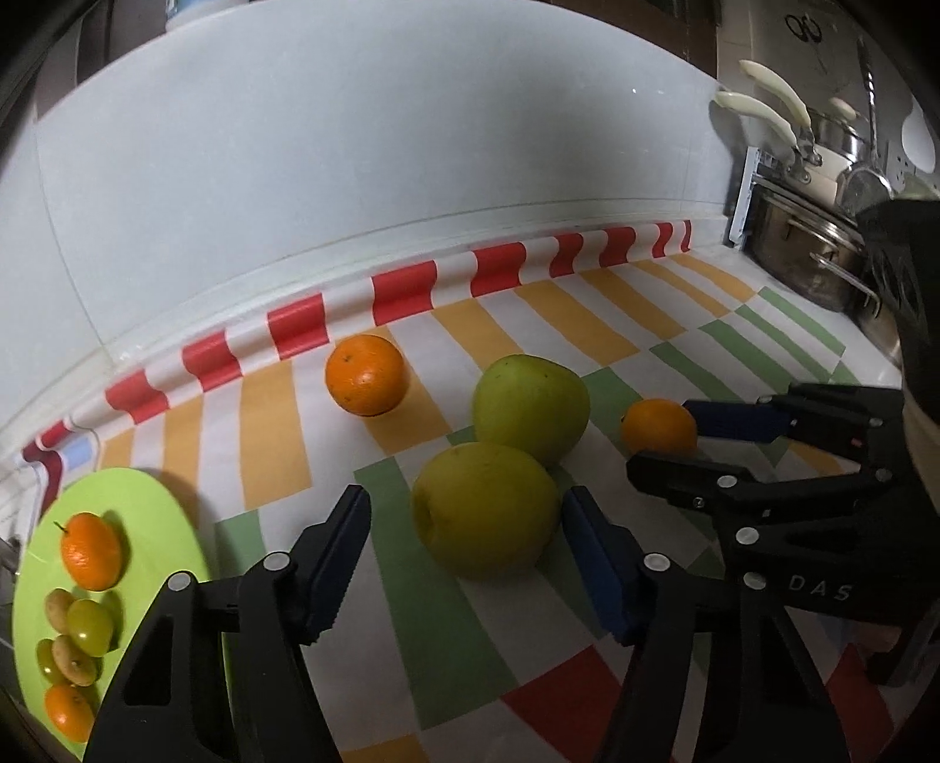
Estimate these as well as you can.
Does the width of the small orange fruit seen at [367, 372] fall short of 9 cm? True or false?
true
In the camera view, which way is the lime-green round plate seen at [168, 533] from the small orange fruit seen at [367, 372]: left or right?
left
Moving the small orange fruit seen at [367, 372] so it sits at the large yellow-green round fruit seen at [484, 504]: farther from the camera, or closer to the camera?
closer
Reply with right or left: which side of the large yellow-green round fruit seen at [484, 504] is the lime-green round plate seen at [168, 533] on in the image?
left
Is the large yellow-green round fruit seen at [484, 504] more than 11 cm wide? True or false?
false
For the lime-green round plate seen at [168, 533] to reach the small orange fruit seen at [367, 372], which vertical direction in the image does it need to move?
up
